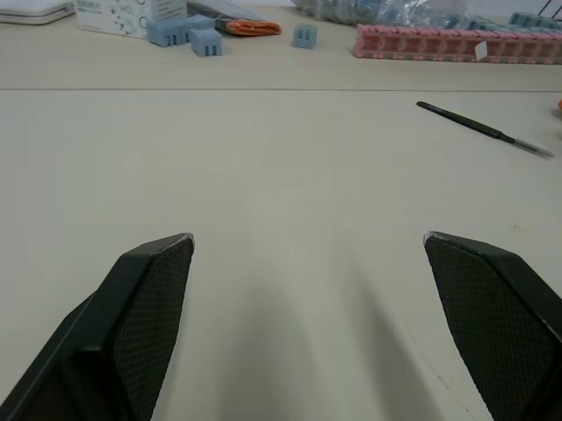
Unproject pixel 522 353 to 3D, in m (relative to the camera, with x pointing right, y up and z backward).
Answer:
(0.044, -0.027, -0.063)

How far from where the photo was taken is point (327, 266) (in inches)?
5.90

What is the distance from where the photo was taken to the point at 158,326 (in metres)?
0.074

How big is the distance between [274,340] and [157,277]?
0.201 feet

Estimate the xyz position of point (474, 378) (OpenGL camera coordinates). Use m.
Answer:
(0.043, -0.038, -0.077)

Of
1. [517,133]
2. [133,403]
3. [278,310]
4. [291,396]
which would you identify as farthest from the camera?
[517,133]

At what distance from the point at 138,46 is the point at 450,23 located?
1.398 feet

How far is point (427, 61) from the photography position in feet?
1.287

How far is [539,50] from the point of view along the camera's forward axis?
16.65 inches

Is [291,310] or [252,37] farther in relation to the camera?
[252,37]

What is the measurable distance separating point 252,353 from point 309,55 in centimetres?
35.8

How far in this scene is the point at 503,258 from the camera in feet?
0.238

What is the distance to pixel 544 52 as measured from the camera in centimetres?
42.5

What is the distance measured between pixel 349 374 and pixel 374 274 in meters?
0.046

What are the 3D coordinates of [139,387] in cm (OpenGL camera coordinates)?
(-2.7, -3.4, -6.4)

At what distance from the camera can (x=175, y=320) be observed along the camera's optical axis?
0.086 m

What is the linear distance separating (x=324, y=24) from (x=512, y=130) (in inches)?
13.95

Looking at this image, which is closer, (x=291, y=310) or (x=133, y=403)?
(x=133, y=403)

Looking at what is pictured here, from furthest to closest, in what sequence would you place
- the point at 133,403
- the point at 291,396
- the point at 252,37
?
the point at 252,37
the point at 291,396
the point at 133,403

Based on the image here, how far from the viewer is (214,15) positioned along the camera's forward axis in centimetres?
47.1

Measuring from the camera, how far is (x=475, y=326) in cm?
7.7

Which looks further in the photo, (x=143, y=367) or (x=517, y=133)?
(x=517, y=133)

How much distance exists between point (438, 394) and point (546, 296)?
2.54 inches
